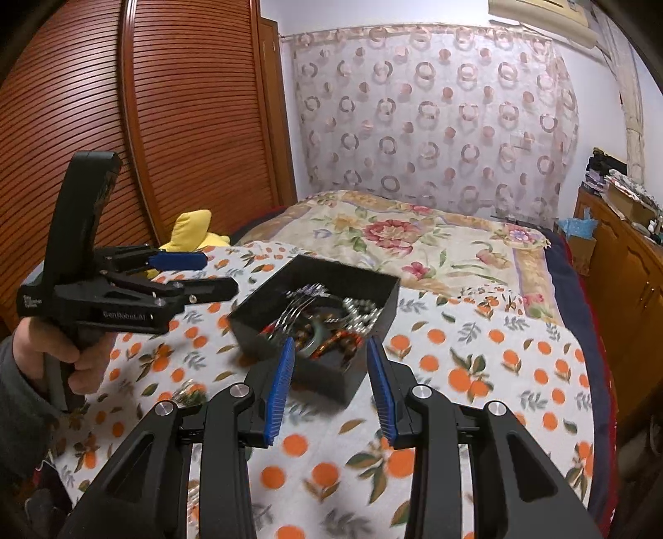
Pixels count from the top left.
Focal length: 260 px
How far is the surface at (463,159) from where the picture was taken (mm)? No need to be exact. 1568
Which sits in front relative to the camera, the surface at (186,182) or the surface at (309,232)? surface at (186,182)
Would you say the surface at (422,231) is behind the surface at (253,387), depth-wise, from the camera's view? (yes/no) Yes
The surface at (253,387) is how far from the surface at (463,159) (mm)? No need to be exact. 2030
